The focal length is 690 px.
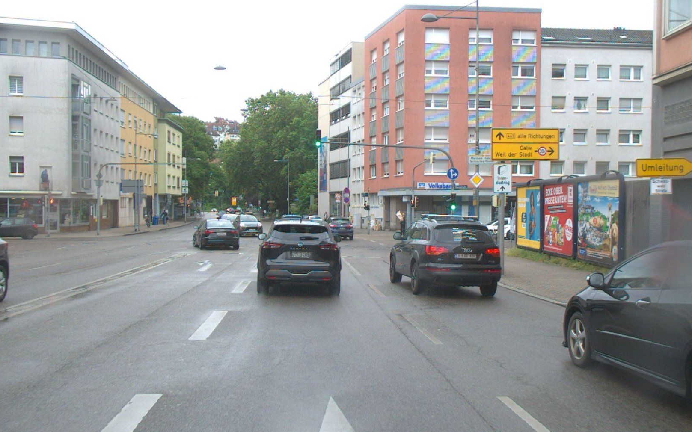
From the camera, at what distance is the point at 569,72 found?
203 ft

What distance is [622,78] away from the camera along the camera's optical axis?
62843mm

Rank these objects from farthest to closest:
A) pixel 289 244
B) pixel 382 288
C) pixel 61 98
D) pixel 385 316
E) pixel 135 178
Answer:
pixel 135 178 > pixel 61 98 > pixel 382 288 > pixel 289 244 > pixel 385 316

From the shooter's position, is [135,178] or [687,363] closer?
[687,363]

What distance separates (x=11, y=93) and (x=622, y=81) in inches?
2036

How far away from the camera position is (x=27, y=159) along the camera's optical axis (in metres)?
54.0

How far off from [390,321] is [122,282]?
860cm

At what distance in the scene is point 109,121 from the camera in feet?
219

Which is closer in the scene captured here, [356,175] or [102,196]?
[102,196]

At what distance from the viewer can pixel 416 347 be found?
904cm

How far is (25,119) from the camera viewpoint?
54.0 metres

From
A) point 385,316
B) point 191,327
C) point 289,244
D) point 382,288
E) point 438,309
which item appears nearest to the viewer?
point 191,327

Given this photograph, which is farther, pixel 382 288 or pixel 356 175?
pixel 356 175

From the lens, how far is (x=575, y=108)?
62.6 m

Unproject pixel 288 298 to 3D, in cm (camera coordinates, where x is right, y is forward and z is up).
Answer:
(-120, 1433, -164)

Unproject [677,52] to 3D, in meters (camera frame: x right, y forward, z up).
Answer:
(8.36, 17.38, 3.93)

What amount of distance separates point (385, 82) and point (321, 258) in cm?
5447

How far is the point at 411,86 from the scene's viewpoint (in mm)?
60747

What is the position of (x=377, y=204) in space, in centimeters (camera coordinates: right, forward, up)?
(322, 7017, 111)

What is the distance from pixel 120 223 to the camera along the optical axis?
7149cm

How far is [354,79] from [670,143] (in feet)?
206

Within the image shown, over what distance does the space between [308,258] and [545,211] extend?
16.8 m

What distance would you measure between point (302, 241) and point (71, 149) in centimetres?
4667
